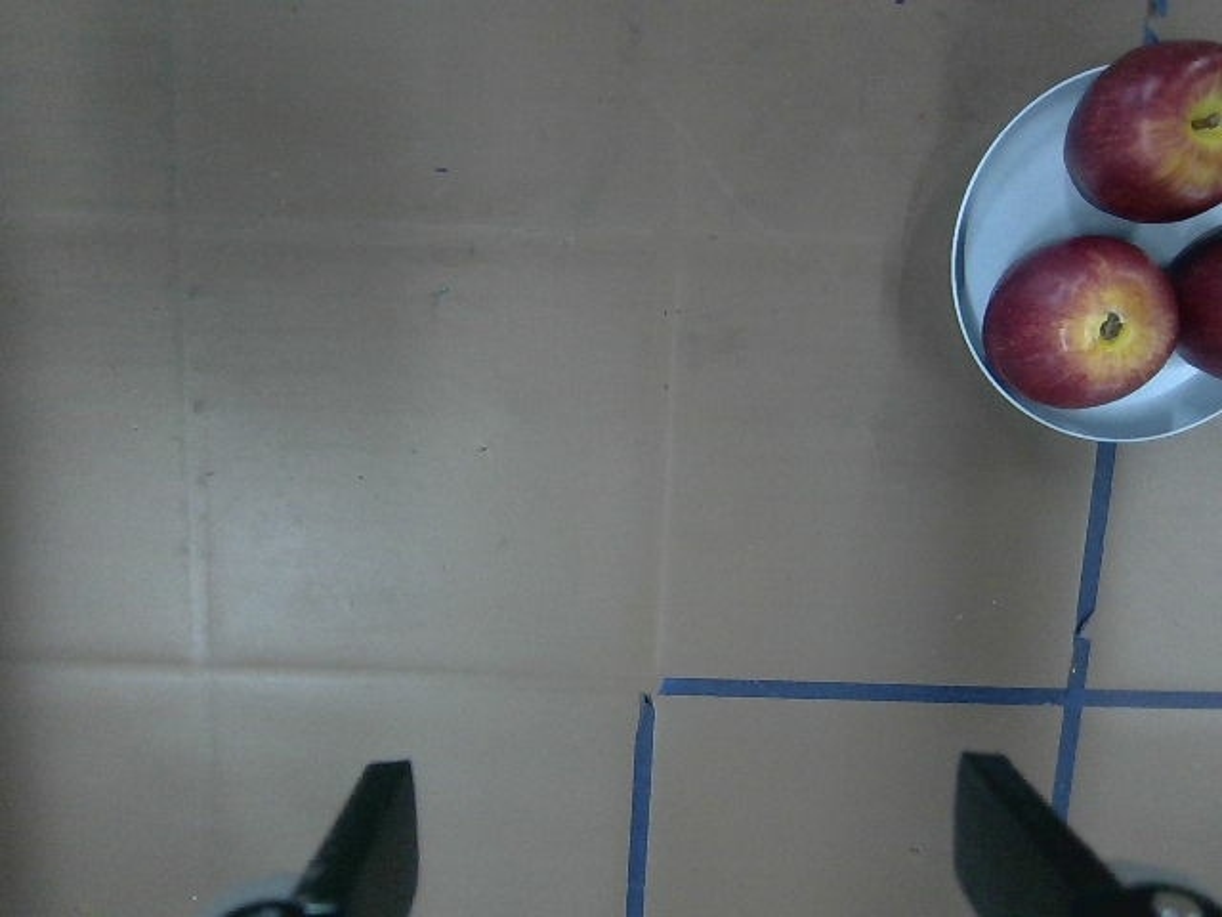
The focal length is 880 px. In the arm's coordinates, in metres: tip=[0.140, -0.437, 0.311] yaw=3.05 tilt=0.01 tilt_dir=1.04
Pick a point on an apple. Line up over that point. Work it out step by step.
Apple: at (1083, 314)
Spot straight below the gripper: (641, 509)
Error right in the image ≈ 0.196 m
Error up in the image ≈ 0.095 m
Image right, in the arm's axes = (cos(yaw), sin(yaw)) = (cos(3.05), sin(3.05)) = (-0.996, 0.091)
Image up, in the arm's axes = (-sin(yaw), cos(yaw)) = (-0.091, -0.996)
Move = error right × image right + error up × image up = 0.196 × (-0.996, 0.091) + 0.095 × (-0.091, -0.996) = (-0.204, -0.077) m
Goal = tip + move = (0.140, -0.437) + (-0.204, -0.077) = (-0.064, -0.514) m
Distance to move = √((-0.204)² + (-0.077)²) = 0.218 m
Lined up before the move (within 0.02 m)? 0.218 ≥ 0.02, so no
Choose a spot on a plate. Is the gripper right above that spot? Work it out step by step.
Plate: at (1024, 205)
Spot straight below the gripper: (641, 509)
Error right in the image ≈ 0.195 m
Error up in the image ≈ 0.153 m
Image right, in the arm's axes = (cos(yaw), sin(yaw)) = (cos(3.05), sin(3.05)) = (-0.996, 0.091)
Image up, in the arm's axes = (-sin(yaw), cos(yaw)) = (-0.091, -0.996)
Move = error right × image right + error up × image up = 0.195 × (-0.996, 0.091) + 0.153 × (-0.091, -0.996) = (-0.208, -0.135) m
Goal = tip + move = (0.140, -0.437) + (-0.208, -0.135) = (-0.068, -0.572) m
Distance to move = √((-0.208)² + (-0.135)²) = 0.248 m
Lined up (within 0.02 m)? 0.248 ≥ 0.02, so no
